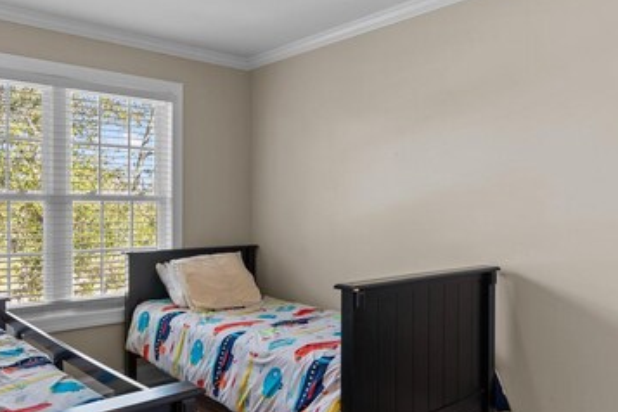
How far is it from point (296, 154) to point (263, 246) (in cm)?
77

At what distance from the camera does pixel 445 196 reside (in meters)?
3.02

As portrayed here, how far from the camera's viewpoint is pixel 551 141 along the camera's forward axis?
8.64 ft

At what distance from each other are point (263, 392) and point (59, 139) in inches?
78.7

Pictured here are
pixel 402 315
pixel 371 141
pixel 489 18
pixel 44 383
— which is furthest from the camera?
pixel 371 141

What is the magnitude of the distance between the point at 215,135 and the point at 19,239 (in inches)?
62.2

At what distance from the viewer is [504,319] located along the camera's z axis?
9.18ft

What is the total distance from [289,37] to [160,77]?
94 centimetres

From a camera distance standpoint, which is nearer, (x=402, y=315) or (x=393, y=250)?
(x=402, y=315)

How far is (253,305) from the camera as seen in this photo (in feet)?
11.6

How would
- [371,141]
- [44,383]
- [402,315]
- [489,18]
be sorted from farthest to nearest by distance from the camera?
[371,141] → [489,18] → [402,315] → [44,383]

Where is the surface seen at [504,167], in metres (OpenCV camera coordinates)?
(0.96, -0.19, 2.80)

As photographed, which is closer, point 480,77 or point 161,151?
point 480,77

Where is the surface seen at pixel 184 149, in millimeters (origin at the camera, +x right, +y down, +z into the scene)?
(-911, -407, 3843)

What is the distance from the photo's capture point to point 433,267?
309 cm

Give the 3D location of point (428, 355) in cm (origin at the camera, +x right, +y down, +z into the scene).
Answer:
(51, 65, 241)

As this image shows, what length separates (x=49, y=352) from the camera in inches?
93.7

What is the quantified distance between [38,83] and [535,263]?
2924mm

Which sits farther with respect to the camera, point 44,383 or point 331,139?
point 331,139

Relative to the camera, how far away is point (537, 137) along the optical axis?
268cm

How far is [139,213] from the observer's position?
12.0ft

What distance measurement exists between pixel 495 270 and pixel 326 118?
1.52m

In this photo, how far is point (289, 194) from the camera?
3944 millimetres
